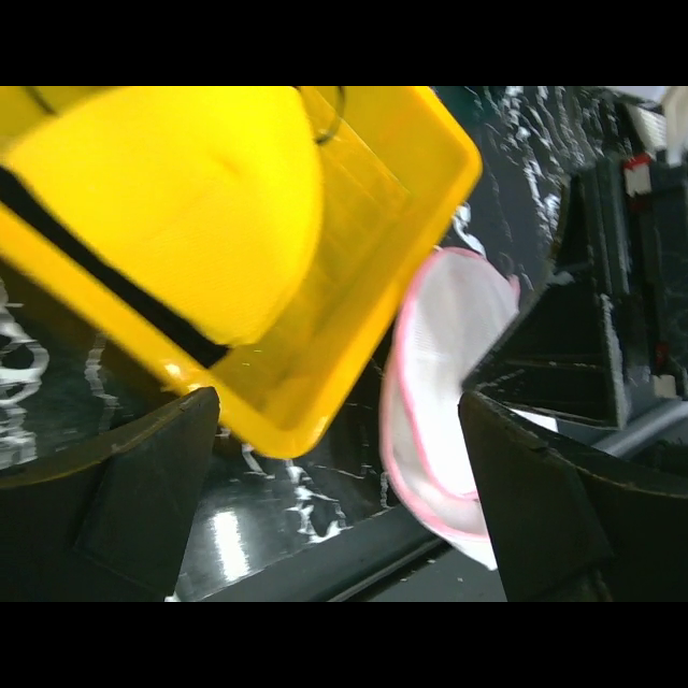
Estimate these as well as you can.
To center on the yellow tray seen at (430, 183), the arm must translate right.
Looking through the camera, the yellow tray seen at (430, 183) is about 31 centimetres away.
